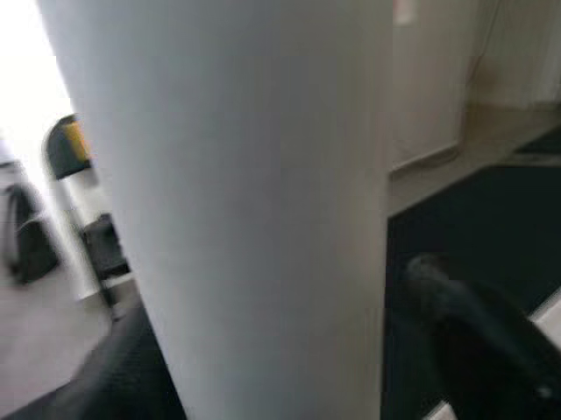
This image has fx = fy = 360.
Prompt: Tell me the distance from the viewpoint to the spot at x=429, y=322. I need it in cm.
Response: About 7.4 cm.

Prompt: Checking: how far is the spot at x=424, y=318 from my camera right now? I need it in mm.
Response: About 76 mm.

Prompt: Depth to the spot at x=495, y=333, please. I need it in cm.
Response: About 6.4 cm.

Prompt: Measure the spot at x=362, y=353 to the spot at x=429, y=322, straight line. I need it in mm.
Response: About 19 mm.

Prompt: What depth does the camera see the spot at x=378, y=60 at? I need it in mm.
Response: About 47 mm.

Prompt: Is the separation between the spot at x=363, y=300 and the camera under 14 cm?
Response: Yes.

